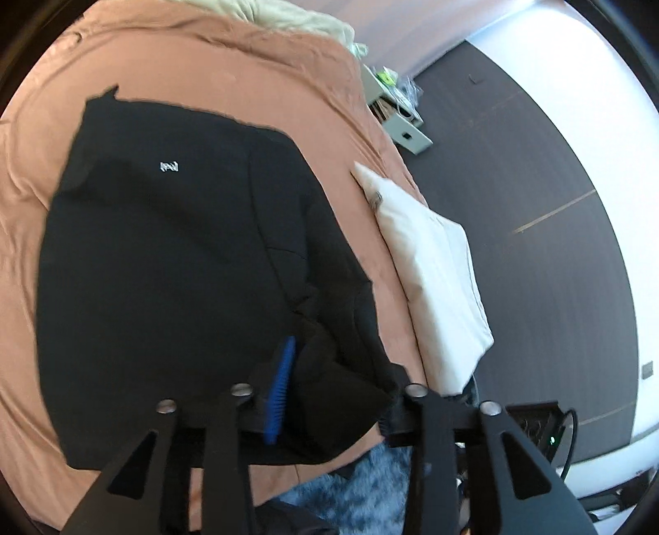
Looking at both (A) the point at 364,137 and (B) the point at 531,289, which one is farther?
(B) the point at 531,289

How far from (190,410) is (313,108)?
56.7cm

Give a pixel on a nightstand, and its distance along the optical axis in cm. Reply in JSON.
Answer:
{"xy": [400, 119], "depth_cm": 109.0}

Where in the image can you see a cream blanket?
[283, 16]

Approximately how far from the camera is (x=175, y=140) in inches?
6.68

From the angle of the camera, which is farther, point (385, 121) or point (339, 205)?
point (385, 121)

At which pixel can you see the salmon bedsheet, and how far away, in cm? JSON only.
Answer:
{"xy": [255, 70], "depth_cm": 39.1}

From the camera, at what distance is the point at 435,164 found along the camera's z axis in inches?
53.03

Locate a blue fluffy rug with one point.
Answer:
[361,495]

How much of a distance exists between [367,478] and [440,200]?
4.899 feet

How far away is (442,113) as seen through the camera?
124.7 centimetres

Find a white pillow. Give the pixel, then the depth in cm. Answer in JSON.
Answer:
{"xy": [433, 279], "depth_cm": 39.0}

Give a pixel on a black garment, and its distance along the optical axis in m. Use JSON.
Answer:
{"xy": [174, 264], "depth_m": 0.152}

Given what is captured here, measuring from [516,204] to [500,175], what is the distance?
18.4 cm

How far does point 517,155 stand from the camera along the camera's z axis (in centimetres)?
96.0

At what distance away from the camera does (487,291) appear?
1186 millimetres

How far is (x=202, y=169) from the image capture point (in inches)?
6.99

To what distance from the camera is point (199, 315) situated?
0.507ft

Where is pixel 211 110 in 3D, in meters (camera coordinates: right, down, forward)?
(-0.177, -0.254, 0.288)

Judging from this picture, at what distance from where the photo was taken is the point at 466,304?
0.490m

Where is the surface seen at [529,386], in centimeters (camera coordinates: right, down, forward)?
(114.0, 61.5, 97.1)

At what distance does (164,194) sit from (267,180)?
0.096 meters
